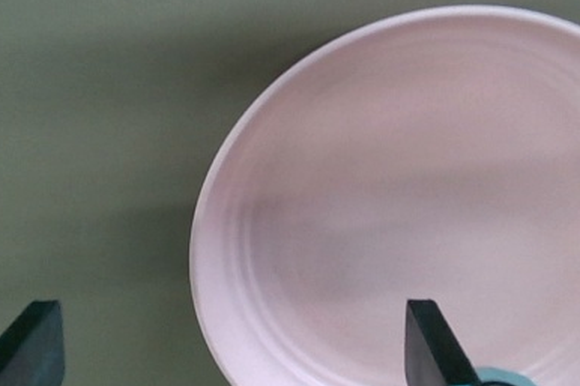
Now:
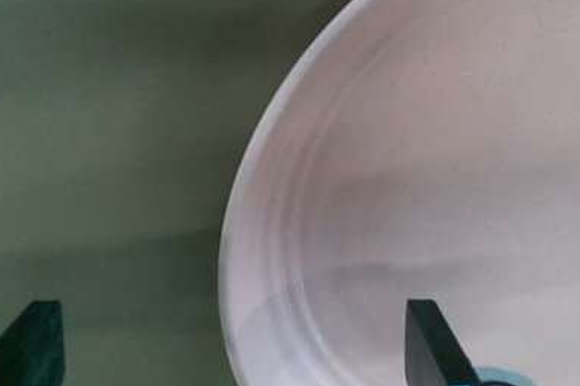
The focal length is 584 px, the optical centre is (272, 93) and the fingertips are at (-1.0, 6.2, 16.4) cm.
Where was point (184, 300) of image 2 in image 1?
[158, 265]
